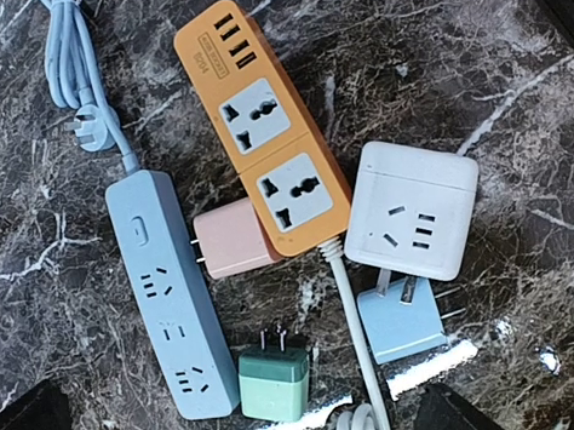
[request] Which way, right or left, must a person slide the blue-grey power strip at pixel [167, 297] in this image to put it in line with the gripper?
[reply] right
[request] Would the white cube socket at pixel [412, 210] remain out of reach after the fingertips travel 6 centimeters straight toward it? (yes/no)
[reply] yes
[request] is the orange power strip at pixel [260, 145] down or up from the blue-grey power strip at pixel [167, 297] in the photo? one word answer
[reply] up
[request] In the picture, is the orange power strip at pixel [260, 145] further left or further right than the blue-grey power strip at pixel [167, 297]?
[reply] right
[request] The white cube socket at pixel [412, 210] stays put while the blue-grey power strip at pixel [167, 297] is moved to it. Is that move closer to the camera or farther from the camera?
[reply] closer
